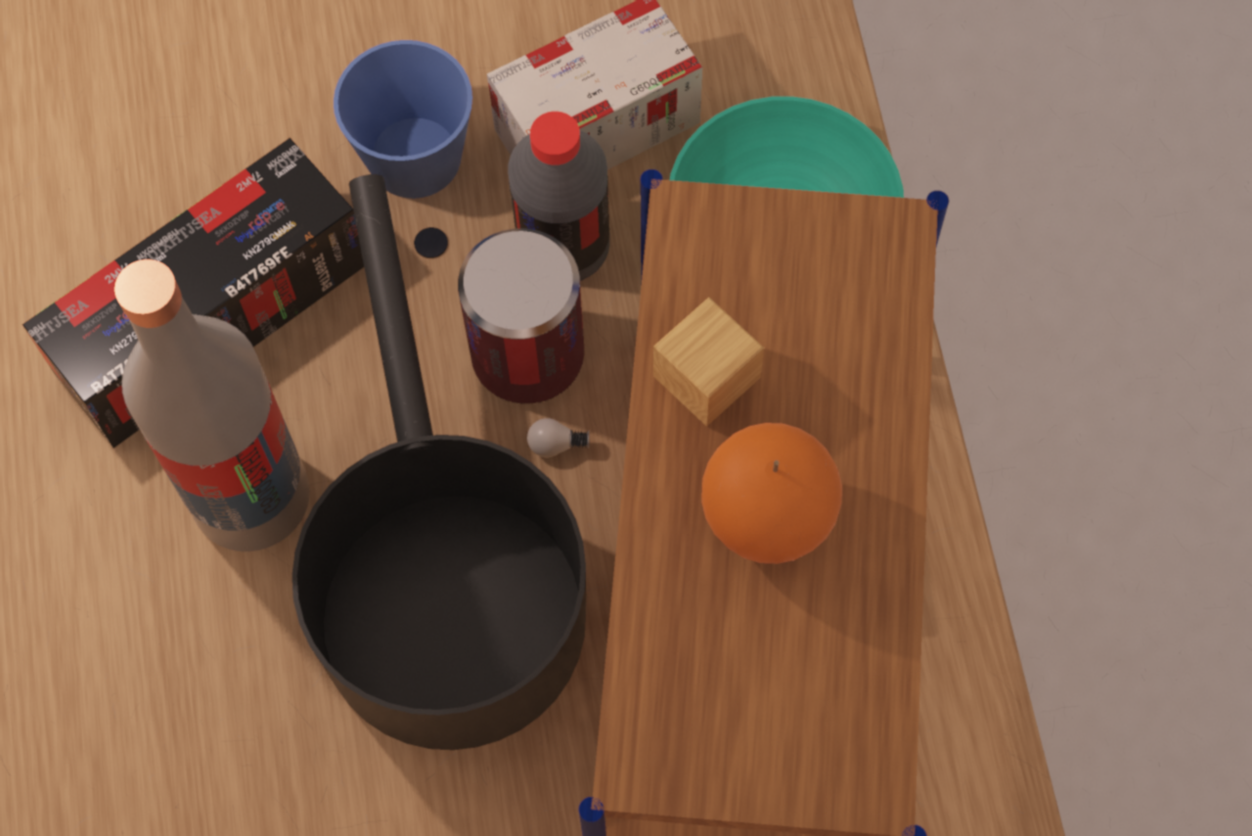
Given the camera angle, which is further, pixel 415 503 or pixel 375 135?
pixel 375 135

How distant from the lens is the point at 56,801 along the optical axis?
1.26 m

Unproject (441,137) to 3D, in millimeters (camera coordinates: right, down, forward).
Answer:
(-125, -190, 1425)

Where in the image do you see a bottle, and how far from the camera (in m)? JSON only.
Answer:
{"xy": [562, 188], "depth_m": 1.284}

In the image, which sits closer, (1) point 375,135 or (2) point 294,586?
(2) point 294,586

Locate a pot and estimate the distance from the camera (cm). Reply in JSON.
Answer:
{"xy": [437, 557], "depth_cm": 131.1}

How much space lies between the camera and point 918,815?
1250 mm

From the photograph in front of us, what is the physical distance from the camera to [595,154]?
51.05 inches

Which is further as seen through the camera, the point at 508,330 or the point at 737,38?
the point at 737,38

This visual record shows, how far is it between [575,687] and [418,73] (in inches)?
16.63

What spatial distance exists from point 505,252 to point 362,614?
0.24m

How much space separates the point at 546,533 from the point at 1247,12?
1.25 metres

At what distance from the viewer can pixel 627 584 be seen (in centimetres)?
107.9

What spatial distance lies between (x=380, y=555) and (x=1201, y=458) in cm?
101.1

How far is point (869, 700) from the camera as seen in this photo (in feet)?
3.46

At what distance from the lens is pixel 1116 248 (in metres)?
2.12

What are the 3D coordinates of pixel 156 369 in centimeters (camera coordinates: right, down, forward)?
(-24.8, -2.6, 111.0)

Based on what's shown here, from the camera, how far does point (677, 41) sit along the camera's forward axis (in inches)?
54.03

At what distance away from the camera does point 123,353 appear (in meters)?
1.29
